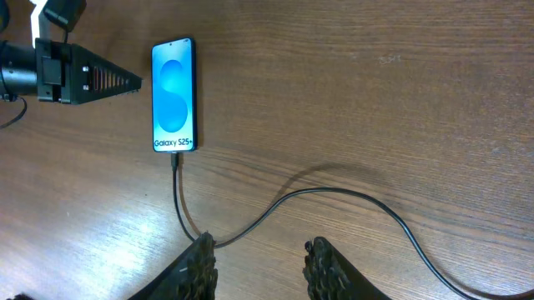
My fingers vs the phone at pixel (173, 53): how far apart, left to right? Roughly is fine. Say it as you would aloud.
left one hundred thirty-three millimetres

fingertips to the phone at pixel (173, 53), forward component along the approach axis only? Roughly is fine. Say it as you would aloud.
three hundred thirty-three millimetres

